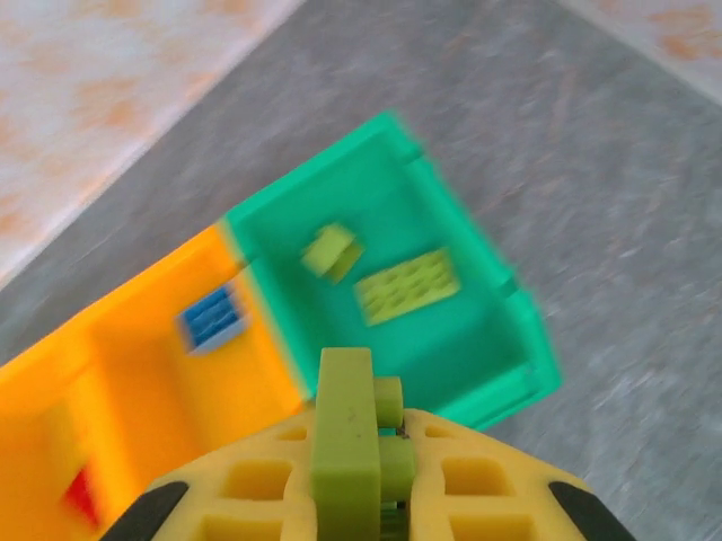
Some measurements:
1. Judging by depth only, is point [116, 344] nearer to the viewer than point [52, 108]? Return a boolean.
true
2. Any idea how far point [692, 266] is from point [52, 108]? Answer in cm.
about 47.3 centimetres
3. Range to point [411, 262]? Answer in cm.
about 30.0 centimetres
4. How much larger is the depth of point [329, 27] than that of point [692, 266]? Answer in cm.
about 11.0 centimetres
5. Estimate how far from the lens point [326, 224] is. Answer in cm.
about 30.3 centimetres
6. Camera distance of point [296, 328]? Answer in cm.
about 24.1 centimetres
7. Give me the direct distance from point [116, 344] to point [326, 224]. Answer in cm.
about 15.9 centimetres
